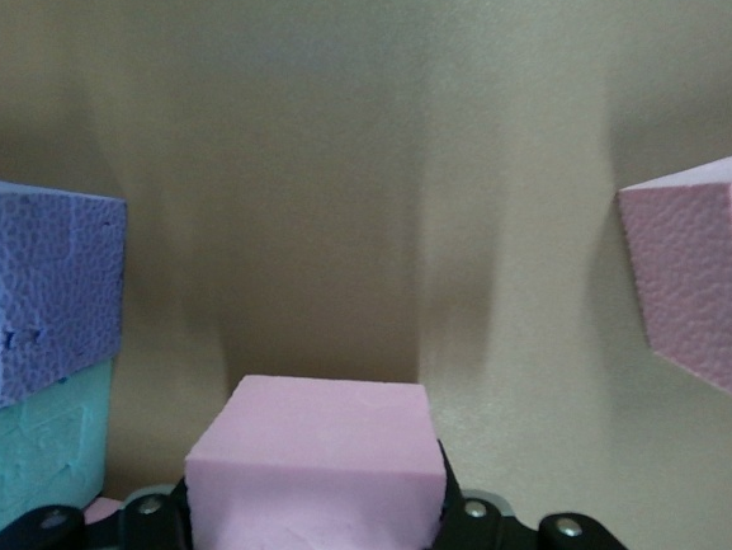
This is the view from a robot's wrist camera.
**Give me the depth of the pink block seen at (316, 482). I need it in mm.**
110 millimetres

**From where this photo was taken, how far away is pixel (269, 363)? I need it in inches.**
7.3 inches

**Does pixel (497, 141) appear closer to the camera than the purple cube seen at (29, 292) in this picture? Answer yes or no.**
no

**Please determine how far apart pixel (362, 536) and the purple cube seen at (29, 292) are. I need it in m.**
0.111 metres

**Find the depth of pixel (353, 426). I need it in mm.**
131 millimetres

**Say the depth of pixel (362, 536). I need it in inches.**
4.4 inches

